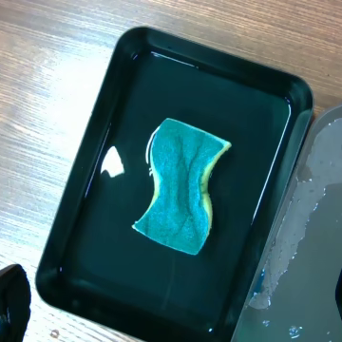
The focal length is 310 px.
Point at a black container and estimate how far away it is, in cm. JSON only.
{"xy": [99, 209], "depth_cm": 31.5}
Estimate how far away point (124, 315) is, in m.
0.303
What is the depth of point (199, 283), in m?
0.310
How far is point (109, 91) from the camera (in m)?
0.295
